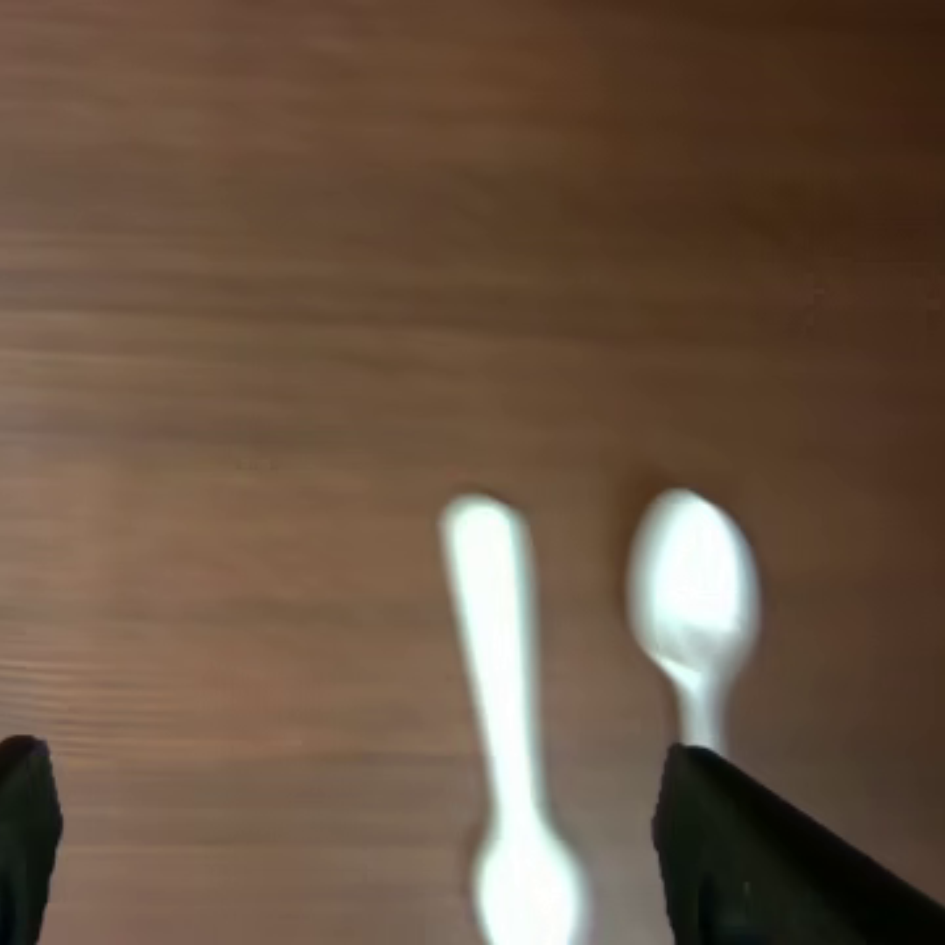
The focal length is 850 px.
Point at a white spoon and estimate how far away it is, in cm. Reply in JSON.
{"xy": [691, 560], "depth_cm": 28.9}
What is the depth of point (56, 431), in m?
0.274
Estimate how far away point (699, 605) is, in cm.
28.6
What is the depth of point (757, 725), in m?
0.292
